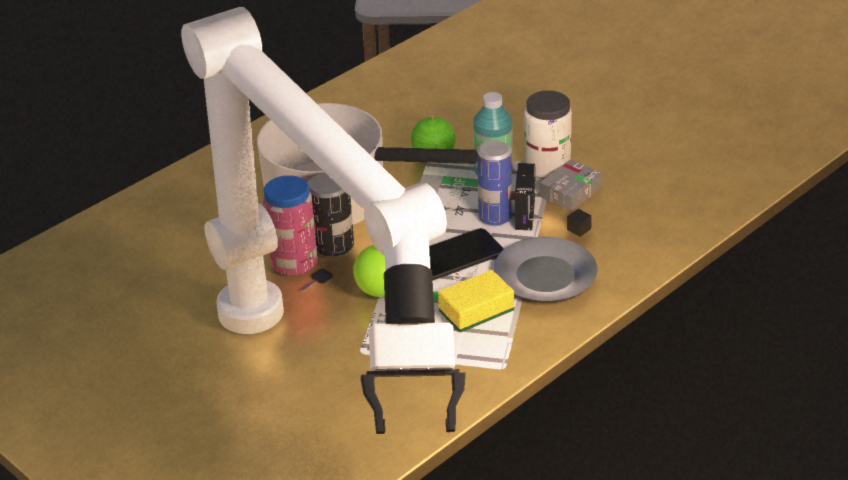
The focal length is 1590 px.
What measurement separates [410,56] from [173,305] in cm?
79.2

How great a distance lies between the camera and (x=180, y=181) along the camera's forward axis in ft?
8.711

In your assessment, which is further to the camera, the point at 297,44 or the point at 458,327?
the point at 297,44

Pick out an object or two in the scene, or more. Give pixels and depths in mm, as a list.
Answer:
- box [570, 185]: 2556 mm
- can [494, 183]: 2469 mm

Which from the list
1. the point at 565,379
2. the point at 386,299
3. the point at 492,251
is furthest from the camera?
the point at 565,379

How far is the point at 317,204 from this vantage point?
2.414m

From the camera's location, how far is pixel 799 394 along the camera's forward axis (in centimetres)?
317.5

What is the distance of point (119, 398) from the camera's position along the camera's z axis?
7.336 ft

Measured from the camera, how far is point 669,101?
279.9 cm

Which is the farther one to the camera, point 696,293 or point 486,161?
point 696,293

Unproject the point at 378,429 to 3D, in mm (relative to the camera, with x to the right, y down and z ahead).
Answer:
(-56, 232, 1943)

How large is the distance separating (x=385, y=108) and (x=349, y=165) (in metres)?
0.798

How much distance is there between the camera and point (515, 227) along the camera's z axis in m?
2.511

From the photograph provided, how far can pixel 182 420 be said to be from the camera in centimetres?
219.6

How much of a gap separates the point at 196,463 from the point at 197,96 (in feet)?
7.047

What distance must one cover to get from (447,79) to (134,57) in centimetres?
167.0

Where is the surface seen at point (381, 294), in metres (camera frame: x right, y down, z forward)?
(-0.063, 0.081, 2.367)

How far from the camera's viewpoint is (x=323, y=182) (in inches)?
95.52
